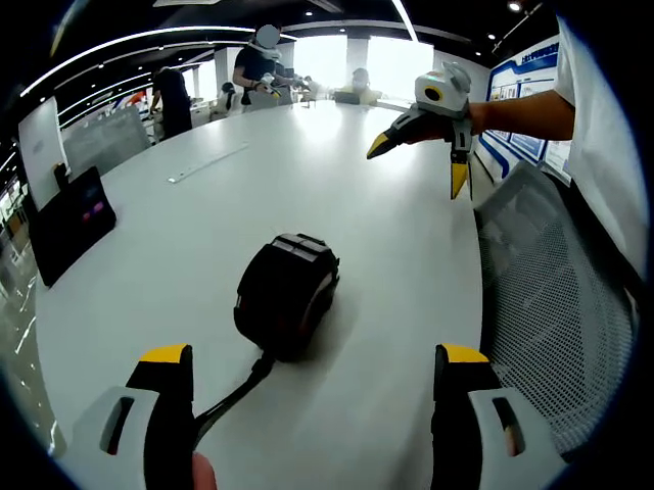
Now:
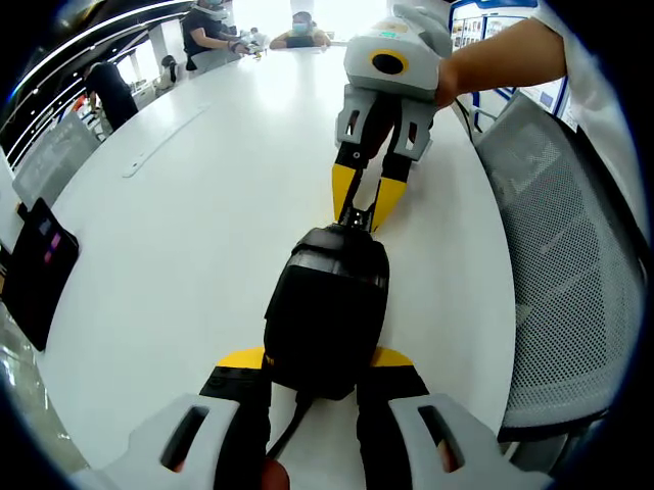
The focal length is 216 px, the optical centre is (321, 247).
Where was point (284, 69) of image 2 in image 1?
[329, 123]
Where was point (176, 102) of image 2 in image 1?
[226, 131]
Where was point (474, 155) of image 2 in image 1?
[471, 213]
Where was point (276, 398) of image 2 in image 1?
[239, 365]
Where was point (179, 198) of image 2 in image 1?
[213, 209]
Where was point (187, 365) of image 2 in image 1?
[180, 325]
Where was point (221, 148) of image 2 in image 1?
[256, 181]
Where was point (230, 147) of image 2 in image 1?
[263, 181]
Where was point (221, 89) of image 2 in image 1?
[268, 130]
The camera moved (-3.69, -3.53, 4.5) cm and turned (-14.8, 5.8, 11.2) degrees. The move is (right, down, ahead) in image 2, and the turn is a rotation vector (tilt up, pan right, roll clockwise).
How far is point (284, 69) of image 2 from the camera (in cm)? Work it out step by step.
In image 1: (329, 123)
Lens distortion: too large to triangulate
Depth by eye ≈ 58.0 cm
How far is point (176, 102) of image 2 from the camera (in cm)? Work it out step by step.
In image 1: (226, 131)
Lens distortion: too large to triangulate
Depth by eye ≈ 49.2 cm
